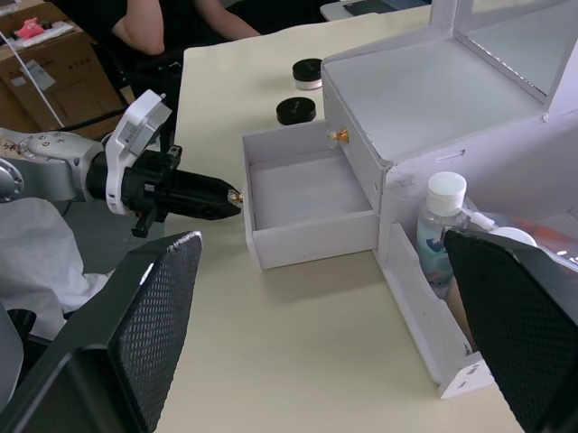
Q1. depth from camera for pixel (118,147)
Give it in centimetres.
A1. 29.1 centimetres

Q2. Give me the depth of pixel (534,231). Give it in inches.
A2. 9.0 inches

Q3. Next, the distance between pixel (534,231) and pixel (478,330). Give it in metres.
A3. 0.185 metres

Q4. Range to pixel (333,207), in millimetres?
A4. 352 millimetres

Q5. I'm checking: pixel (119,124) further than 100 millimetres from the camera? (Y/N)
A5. Y

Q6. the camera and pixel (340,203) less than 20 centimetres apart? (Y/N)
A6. N

